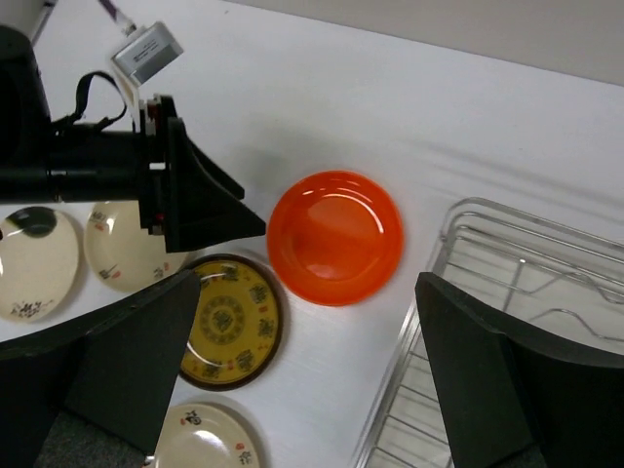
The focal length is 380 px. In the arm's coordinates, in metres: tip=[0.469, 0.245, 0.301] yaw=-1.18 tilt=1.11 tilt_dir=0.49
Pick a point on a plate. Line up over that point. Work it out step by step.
Plate: pixel (336, 237)
Going straight down, the gripper lands at: (365, 307)
Error right in the picture ≈ -0.031 m
Error up in the picture ≈ 0.078 m
Picture right, in the arm's axes = (cos(yaw), sin(yaw)) = (cos(-1.18), sin(-1.18)) = (0.381, -0.925)
Picture up, in the arm's axes = (-sin(yaw), cos(yaw)) = (0.925, 0.381)
Move = error right * picture right + error up * picture up = -0.031 * (0.381, -0.925) + 0.078 * (0.925, 0.381) = (0.060, 0.058) m
Goal = tip + move = (0.469, 0.245) + (0.060, 0.058) = (0.529, 0.303) m
Distance to move = sqrt(0.060^2 + 0.058^2) = 0.083 m
Lined up already (within 0.02 m)? 0.083 >= 0.02, so no
